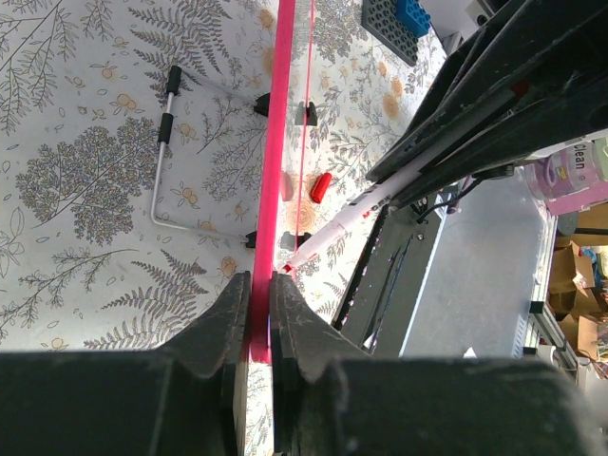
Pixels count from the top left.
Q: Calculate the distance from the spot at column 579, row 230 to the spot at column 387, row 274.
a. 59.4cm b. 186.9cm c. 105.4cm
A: b.
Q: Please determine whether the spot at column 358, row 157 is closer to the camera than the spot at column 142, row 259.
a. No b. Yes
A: a.
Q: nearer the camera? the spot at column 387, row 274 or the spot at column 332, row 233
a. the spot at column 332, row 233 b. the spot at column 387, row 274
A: a.
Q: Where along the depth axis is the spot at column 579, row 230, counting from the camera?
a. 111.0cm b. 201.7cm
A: b.
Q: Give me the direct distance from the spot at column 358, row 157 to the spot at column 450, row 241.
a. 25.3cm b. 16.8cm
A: a.
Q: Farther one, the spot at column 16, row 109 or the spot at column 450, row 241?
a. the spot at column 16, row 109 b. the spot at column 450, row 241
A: b.
